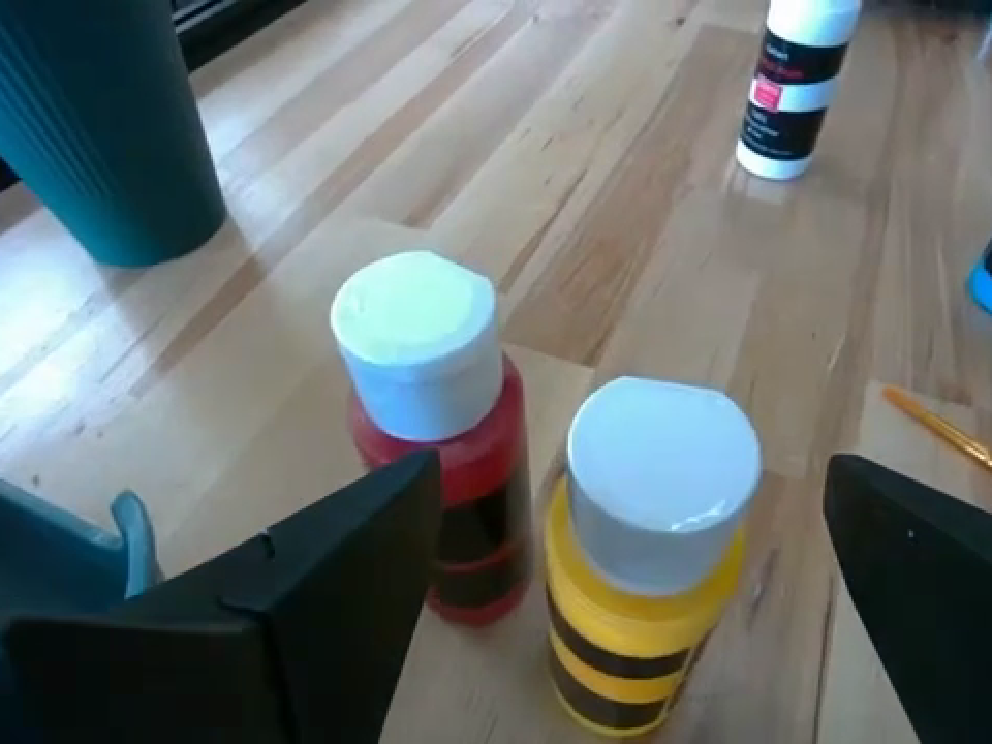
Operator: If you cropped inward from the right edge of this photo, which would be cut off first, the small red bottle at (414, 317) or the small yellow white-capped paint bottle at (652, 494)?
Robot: the small yellow white-capped paint bottle
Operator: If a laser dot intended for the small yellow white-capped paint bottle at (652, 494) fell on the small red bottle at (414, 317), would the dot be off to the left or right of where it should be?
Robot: left
